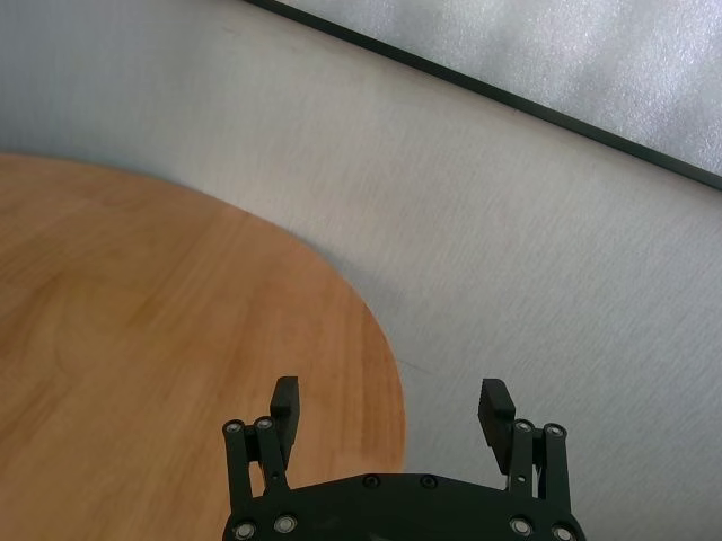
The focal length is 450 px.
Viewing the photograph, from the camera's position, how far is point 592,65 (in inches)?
16.28

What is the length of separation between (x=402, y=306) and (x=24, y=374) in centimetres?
41.2

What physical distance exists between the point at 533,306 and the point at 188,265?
40.0cm

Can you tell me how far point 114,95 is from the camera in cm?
58.1

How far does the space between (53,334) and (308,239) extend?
1.065 feet

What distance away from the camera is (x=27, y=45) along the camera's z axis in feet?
1.919

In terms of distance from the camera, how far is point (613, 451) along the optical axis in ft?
1.954

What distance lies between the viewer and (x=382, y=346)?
436 millimetres

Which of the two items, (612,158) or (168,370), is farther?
(612,158)

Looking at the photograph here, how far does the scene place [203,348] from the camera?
1.162 ft

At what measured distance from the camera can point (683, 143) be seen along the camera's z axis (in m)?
0.419

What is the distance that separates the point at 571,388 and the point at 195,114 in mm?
598

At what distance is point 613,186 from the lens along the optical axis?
1.541 ft

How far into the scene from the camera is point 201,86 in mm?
546

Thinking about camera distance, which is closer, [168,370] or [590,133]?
[168,370]

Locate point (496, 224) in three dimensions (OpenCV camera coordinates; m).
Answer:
(0.158, -0.056, 0.518)

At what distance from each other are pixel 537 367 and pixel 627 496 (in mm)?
242

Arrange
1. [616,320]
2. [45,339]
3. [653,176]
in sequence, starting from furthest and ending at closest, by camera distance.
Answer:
[616,320] → [653,176] → [45,339]

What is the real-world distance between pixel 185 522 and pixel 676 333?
1.776 ft

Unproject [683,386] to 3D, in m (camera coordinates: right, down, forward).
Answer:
(0.392, 0.137, 0.535)

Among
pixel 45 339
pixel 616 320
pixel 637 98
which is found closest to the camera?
pixel 45 339

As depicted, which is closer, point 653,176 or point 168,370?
point 168,370

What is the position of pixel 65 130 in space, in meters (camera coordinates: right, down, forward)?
(-0.416, -0.202, 0.621)
